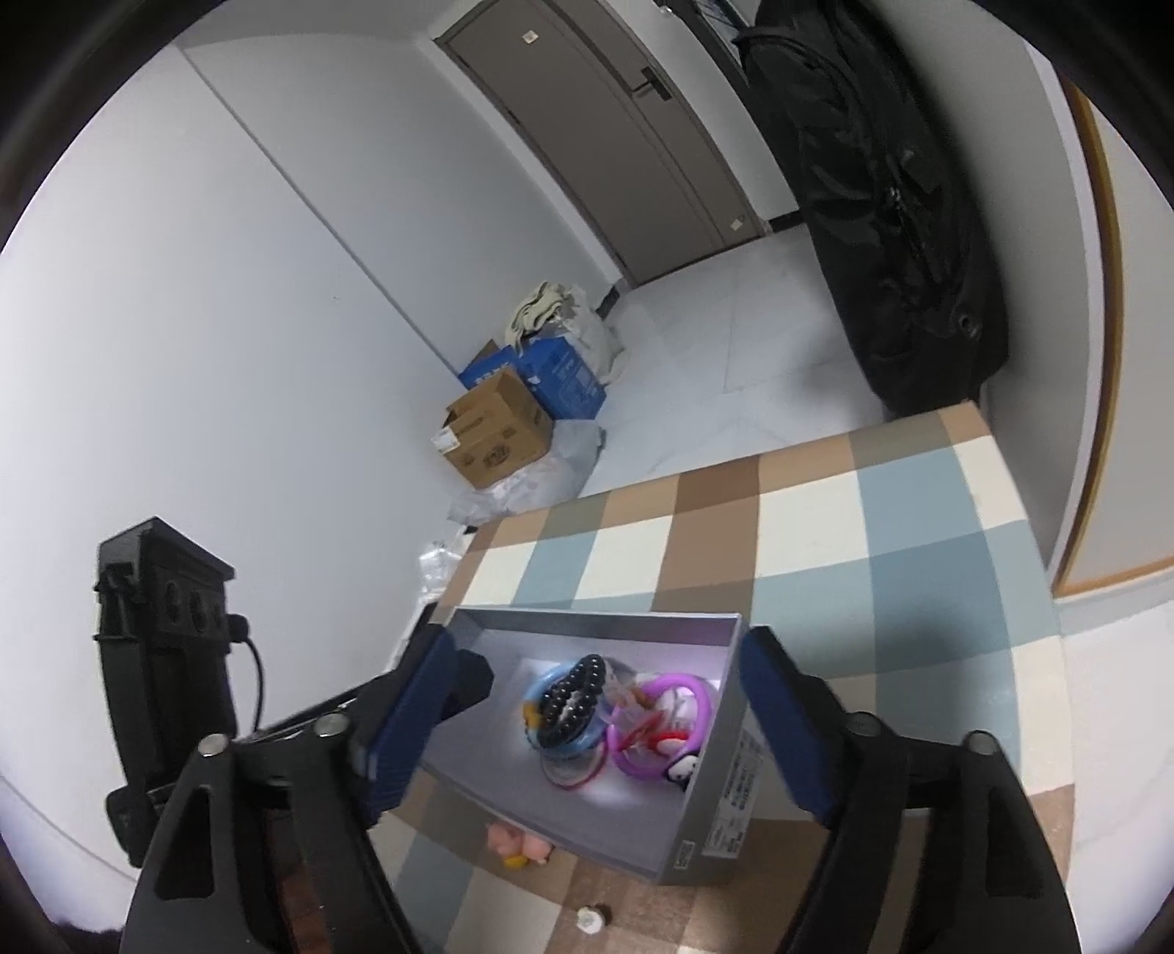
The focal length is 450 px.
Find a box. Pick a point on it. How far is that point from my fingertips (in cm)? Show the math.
Where the fingertips would meet: at (604, 635), depth ≈ 12.9 cm
Box: at (495, 432), depth ≈ 116.7 cm
Forward = object depth − fingertip depth = 116.7 − 12.9 = 103.8 cm
Right of the fingertips ≈ -27.8 cm
Down from the fingertips ≈ -24.2 cm
Distance = √(forward² + right² + down²) = √(103.8² + (-27.8)² + (-24.2)²) = 110.1 cm
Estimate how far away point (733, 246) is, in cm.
205.3
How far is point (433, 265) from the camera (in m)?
1.353
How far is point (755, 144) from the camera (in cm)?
156.1
